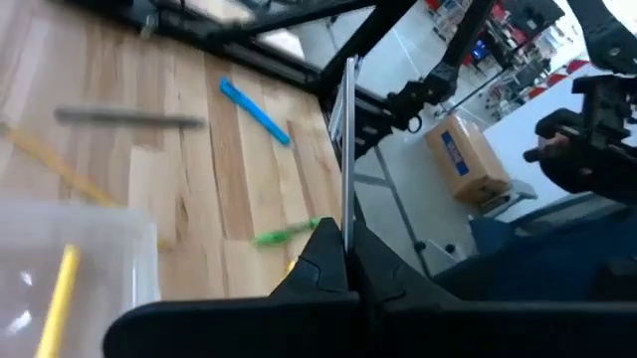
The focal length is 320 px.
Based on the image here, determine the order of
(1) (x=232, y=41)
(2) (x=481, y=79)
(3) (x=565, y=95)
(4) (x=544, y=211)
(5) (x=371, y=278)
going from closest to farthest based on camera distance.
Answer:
1. (5) (x=371, y=278)
2. (1) (x=232, y=41)
3. (4) (x=544, y=211)
4. (3) (x=565, y=95)
5. (2) (x=481, y=79)

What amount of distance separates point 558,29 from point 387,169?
3.336 metres

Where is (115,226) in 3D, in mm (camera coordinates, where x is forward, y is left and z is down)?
(273, 175, 38)

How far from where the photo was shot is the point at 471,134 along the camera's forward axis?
3.263 meters

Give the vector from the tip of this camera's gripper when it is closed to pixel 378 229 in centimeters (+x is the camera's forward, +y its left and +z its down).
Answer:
(197.8, -36.4, 28.7)

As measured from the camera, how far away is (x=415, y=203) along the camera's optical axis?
2.573 m

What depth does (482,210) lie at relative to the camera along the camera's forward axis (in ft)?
10.859

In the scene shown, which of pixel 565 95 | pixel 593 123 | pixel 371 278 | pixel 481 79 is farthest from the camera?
pixel 481 79

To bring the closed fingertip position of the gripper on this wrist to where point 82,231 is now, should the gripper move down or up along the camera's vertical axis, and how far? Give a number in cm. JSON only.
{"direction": "down", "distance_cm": 2.2}

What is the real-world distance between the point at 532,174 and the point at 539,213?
1.166 metres

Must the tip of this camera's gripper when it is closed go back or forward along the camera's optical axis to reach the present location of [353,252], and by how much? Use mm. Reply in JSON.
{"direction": "back", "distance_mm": 25}

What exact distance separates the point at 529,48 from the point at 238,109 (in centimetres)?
487.4

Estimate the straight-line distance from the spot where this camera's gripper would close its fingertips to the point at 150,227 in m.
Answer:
0.239

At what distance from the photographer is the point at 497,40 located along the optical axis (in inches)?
149.13

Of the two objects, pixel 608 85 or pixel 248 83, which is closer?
pixel 248 83

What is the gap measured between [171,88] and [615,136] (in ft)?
2.390

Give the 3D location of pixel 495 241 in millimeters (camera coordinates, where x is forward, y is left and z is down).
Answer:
(1842, -1002, 341)

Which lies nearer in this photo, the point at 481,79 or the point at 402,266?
the point at 402,266

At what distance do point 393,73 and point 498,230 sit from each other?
230.2 cm

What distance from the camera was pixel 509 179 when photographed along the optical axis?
3.174 m

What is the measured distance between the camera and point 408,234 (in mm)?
2271

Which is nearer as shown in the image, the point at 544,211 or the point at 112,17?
the point at 112,17

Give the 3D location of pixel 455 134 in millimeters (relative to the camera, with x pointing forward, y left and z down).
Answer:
(3263, -1365, -479)

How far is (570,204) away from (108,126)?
2436 millimetres

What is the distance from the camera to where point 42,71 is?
1.041ft

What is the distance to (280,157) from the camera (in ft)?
1.553

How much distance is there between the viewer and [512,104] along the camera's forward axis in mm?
4383
